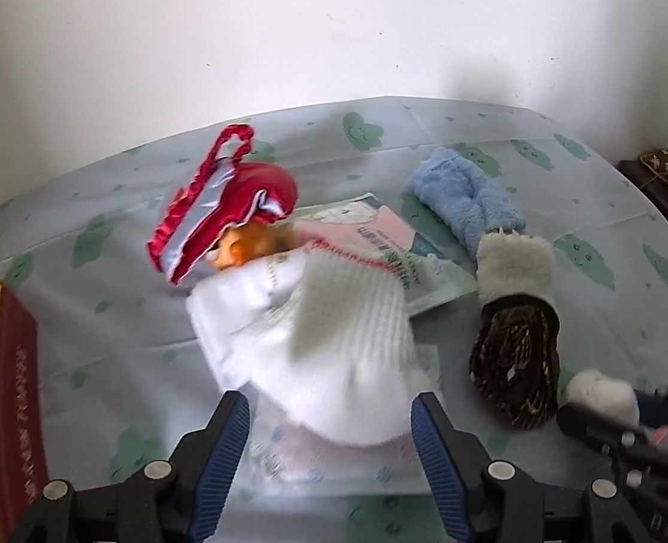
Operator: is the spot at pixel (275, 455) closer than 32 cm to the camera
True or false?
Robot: true
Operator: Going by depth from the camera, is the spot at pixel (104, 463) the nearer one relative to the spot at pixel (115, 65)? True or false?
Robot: true
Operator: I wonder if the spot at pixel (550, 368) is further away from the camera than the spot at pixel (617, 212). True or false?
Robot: false
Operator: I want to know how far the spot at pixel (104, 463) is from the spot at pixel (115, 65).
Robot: approx 39 cm
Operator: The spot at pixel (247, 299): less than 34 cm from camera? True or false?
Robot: true
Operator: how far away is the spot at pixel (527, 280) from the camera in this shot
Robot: That's 20 cm.
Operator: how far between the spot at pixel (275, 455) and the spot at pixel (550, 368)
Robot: They're about 16 cm apart.
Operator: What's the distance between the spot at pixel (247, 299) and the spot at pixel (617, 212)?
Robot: Around 40 cm, point to point.
